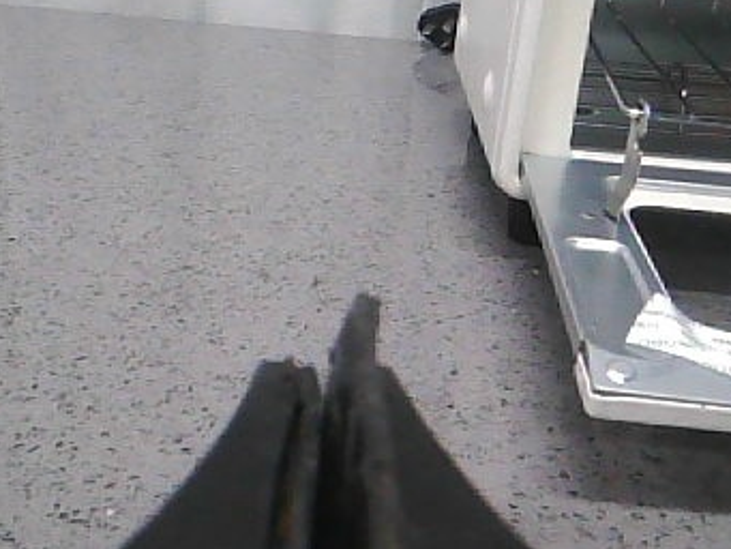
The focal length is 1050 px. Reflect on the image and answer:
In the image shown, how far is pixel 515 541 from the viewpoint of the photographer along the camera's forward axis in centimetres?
8.3

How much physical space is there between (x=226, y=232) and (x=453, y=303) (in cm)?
10.0

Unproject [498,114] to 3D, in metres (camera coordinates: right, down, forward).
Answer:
(0.051, -0.061, 0.402)

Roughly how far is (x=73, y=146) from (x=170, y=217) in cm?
9.8

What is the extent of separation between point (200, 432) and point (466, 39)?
0.305 metres

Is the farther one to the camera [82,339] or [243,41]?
[243,41]

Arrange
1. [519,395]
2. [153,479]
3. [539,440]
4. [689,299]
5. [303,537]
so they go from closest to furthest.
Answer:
[303,537]
[153,479]
[539,440]
[519,395]
[689,299]

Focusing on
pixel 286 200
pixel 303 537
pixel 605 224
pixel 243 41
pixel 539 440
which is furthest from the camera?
pixel 243 41

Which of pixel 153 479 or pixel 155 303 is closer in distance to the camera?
pixel 153 479

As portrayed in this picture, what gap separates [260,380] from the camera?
11.9 cm

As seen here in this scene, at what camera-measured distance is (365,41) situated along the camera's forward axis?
752mm

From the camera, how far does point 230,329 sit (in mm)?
343

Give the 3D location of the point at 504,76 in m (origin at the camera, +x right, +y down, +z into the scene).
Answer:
(0.052, -0.074, 0.392)

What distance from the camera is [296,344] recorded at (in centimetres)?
33.9

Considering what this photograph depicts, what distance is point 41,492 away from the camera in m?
0.260

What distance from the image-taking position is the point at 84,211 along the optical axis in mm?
421

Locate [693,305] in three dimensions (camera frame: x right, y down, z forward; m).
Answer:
(0.119, 0.011, 0.389)

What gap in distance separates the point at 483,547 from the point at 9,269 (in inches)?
12.53

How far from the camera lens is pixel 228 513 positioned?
3.36 inches

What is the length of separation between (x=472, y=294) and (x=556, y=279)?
0.071 meters

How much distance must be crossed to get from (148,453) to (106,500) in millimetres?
21

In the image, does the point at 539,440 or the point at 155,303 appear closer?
the point at 539,440

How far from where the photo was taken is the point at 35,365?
0.312 m
